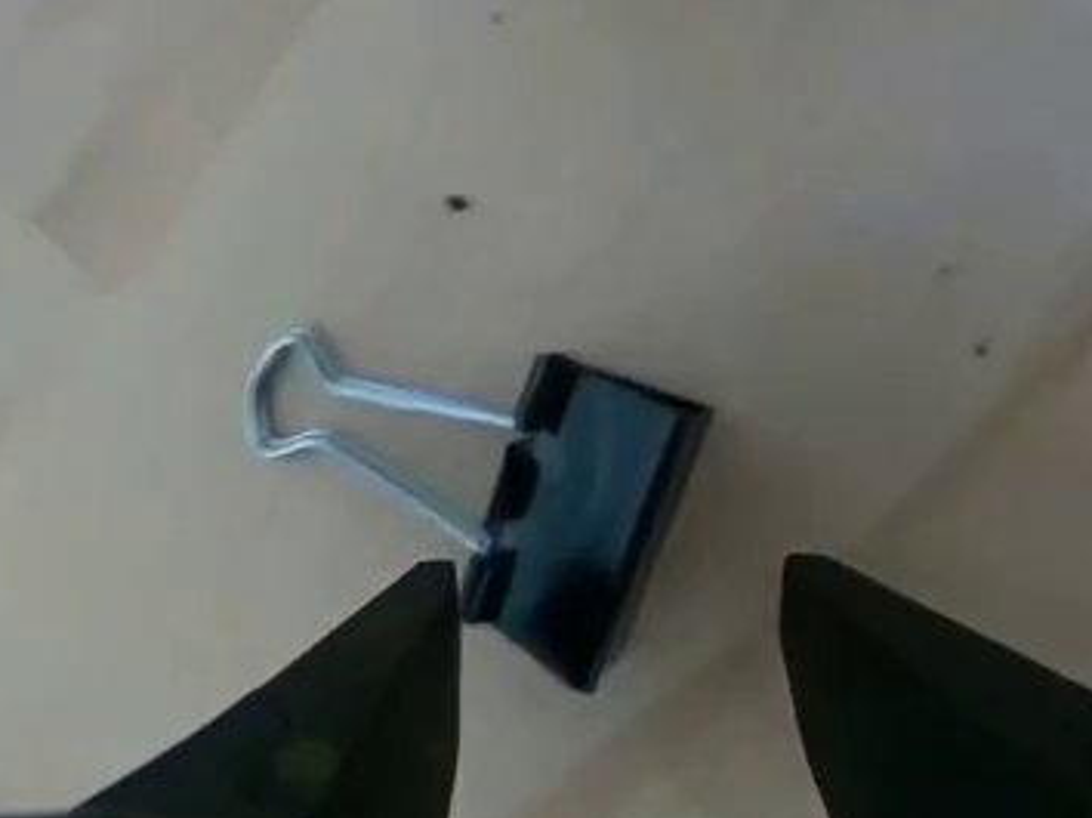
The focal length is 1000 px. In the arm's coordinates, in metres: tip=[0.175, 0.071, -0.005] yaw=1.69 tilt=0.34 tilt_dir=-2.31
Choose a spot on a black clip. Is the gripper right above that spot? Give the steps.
Black clip: pixel (575, 517)
Where the gripper would land: (612, 588)
Error right in the picture ~ -0.004 m
Error up in the picture ~ 0.009 m
Picture right, in the arm's axes = (cos(yaw), sin(yaw)) = (cos(1.69), sin(1.69)) = (-0.119, 0.993)
Picture up, in the arm's axes = (-sin(yaw), cos(yaw)) = (-0.993, -0.119)
Move = error right * picture right + error up * picture up = -0.004 * (-0.119, 0.993) + 0.009 * (-0.993, -0.119) = (-0.008, -0.005) m
Goal = tip + move = (0.175, 0.071) + (-0.008, -0.005) = (0.167, 0.066) m
Distance to move = sqrt((-0.008)**2 + (-0.005)**2) = 0.009 m
Lined up (within 0.02 m)? 0.009 < 0.02, so yes
